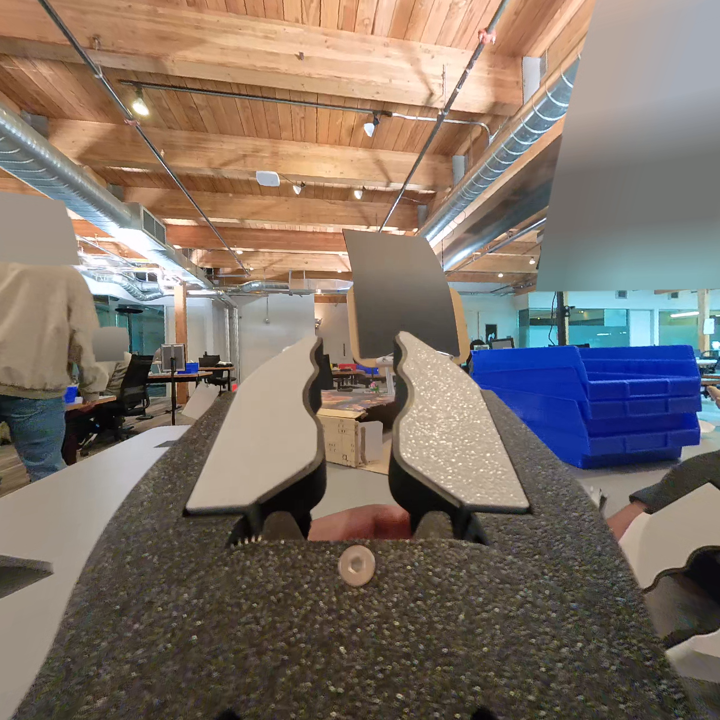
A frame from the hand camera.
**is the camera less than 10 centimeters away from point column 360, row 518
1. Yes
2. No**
2

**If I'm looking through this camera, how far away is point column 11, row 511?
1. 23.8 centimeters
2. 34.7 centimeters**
2

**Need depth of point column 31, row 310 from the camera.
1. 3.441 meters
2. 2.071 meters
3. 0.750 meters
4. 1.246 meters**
4

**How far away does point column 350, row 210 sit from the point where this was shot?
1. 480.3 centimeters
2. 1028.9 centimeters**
1

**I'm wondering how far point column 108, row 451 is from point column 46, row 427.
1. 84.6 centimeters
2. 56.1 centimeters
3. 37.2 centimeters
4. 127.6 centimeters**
4

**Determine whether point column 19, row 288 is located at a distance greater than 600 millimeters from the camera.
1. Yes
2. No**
1

